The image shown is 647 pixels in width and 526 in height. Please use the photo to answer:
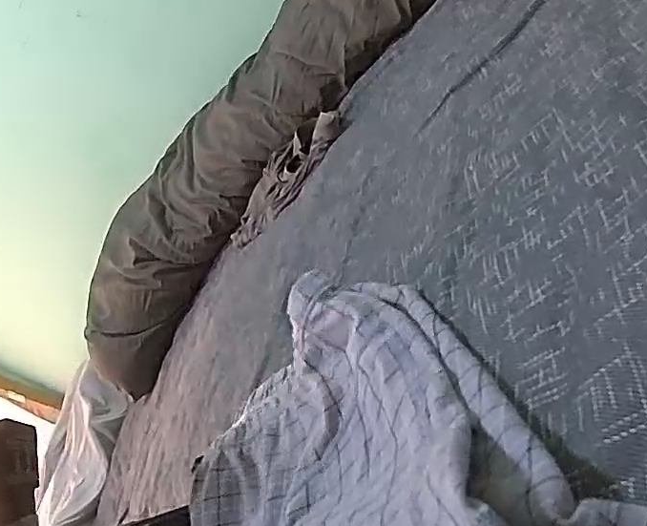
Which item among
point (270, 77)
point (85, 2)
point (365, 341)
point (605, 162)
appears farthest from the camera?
point (85, 2)

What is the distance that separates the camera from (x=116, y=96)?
4.191 feet

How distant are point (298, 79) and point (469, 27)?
37.2 centimetres

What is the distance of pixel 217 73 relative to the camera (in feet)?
3.944

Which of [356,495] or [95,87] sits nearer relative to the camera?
[356,495]

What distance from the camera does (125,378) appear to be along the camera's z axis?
114.2 centimetres

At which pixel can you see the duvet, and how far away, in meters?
(320, 33), 0.801 meters

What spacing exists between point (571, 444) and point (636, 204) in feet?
0.271

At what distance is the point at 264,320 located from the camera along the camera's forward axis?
0.535m

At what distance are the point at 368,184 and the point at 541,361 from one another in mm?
315

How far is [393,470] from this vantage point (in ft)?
0.635

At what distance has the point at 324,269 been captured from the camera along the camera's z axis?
0.449 m

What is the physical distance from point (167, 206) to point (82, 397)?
693 mm

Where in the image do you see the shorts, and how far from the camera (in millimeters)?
(348, 462), 224 millimeters

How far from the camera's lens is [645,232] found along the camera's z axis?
0.532ft

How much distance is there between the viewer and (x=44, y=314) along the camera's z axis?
5.882 ft

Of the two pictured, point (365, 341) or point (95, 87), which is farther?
point (95, 87)

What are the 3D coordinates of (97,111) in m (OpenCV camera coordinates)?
(-0.545, -0.377, 1.307)

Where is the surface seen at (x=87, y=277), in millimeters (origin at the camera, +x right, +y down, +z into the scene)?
(-697, 5, 1648)
